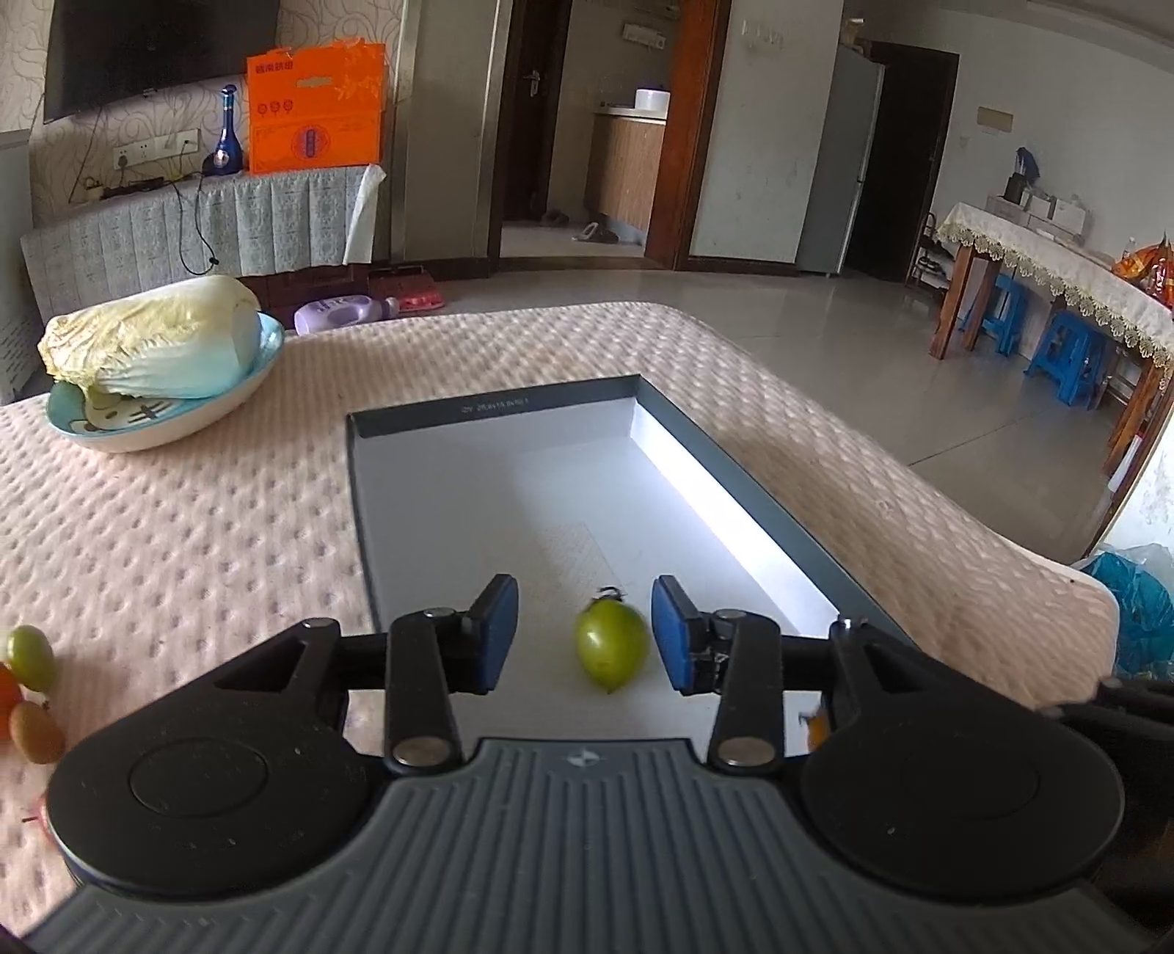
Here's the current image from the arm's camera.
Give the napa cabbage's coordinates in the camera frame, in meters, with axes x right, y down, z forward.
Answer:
-0.281, -0.076, 0.273
